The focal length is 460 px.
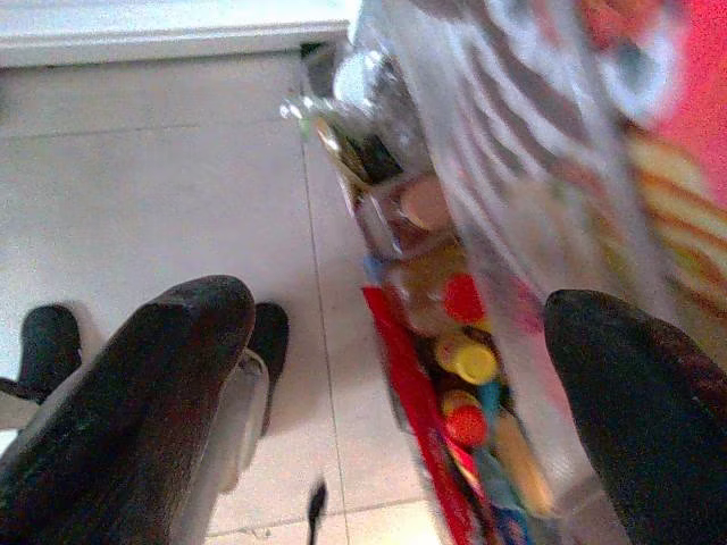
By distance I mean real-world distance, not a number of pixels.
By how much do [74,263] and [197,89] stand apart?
0.987 ft

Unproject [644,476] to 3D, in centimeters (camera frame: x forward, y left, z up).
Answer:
(6.9, -4.2, -3.2)

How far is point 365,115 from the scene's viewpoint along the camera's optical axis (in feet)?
1.472

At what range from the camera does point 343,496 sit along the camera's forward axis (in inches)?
27.35

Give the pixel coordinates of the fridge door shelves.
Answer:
[511, 228]

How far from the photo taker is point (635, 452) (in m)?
0.071

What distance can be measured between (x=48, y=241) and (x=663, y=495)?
2.479 ft

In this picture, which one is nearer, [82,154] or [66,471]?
[66,471]

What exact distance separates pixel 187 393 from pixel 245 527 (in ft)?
2.369

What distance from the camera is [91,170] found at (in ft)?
2.114

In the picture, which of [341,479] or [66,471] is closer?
[66,471]

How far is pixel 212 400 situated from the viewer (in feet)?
0.286

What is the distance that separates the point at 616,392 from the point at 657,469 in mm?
12

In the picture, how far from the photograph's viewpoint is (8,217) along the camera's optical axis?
638 mm

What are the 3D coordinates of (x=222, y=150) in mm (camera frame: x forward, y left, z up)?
(660, 204, 167)

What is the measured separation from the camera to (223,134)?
0.659 meters

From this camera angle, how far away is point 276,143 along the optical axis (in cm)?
66.5
